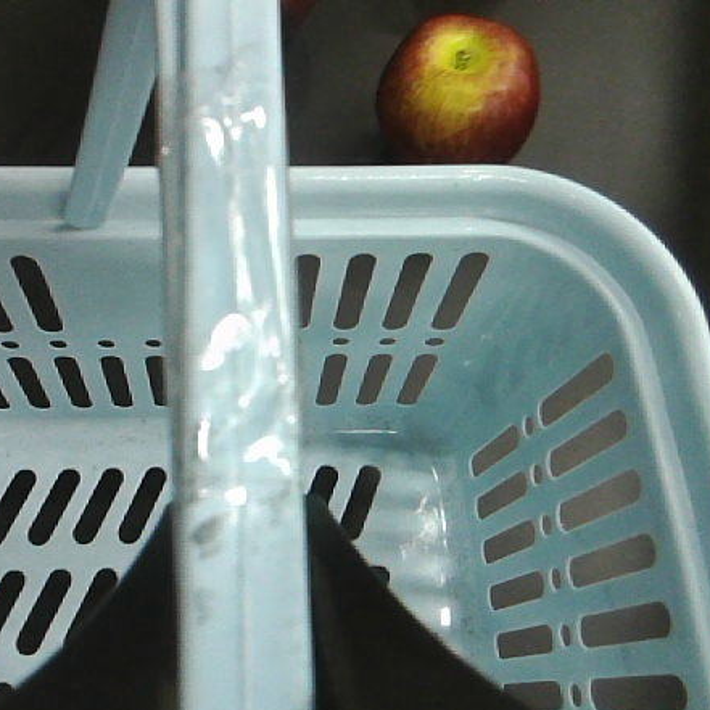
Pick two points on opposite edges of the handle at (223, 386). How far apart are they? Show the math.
Physical size ≈ 1.4 cm
Edges: (168, 389), (296, 383)
Size in the image = √((296 − 168)² + (389 − 383)²) = 128 px
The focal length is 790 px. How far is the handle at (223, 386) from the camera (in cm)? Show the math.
Depth = focal length × physical size / size in the image = 790 × 1.4 / 128 = 8.6 cm
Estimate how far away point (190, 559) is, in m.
0.082
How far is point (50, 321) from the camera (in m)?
0.265
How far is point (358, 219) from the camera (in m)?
0.225
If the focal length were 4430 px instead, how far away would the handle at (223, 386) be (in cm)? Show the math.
Depth = focal length × physical size / size in the image = 4430 × 1.4 / 128 = 48.5 cm
